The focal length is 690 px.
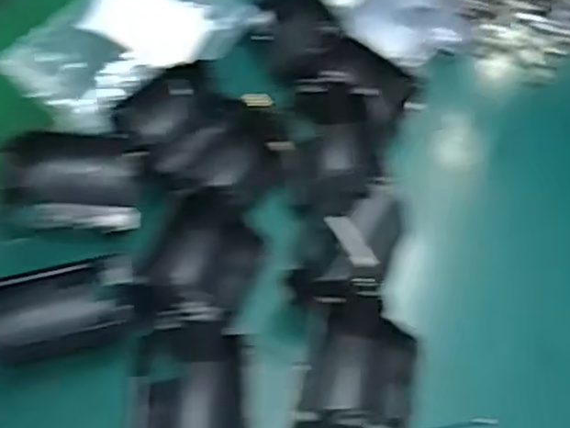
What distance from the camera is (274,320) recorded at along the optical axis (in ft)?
1.083

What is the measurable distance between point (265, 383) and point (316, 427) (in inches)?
1.19

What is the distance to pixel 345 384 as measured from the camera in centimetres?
31.5

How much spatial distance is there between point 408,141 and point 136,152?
19.9cm

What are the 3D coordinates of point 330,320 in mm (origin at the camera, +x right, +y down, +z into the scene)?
(22, 50, 325)

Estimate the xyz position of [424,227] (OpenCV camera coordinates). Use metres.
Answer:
(0.093, 0.009, 0.466)

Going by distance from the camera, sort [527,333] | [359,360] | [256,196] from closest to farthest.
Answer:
[359,360] < [256,196] < [527,333]

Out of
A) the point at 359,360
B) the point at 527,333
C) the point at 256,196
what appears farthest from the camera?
the point at 527,333

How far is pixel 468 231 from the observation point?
0.461 meters

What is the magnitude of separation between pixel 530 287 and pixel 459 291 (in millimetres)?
43

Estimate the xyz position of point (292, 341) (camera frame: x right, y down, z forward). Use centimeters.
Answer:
(0.4, 6.0, 32.5)

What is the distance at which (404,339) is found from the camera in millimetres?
331

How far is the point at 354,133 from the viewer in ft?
1.355

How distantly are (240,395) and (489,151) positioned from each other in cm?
25.7

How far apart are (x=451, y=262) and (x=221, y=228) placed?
16.8 cm

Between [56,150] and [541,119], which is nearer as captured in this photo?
[56,150]

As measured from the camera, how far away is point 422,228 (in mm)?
465

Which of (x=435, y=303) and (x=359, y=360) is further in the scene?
(x=435, y=303)

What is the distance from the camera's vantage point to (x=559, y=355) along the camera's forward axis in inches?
16.51

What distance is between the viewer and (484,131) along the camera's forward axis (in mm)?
475

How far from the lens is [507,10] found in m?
0.540

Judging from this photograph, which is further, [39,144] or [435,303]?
[435,303]

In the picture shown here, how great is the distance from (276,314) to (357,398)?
0.180 feet
